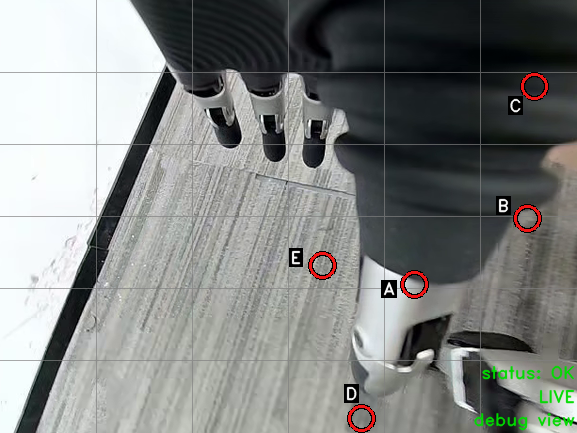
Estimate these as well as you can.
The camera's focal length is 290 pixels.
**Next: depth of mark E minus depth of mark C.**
approx. 51.7 cm

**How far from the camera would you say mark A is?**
approx. 7.9 cm

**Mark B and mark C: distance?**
approx. 54.9 cm

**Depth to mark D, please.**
approx. 46.7 cm

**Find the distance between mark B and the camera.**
approx. 47.5 cm

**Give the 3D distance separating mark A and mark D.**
approx. 50.4 cm

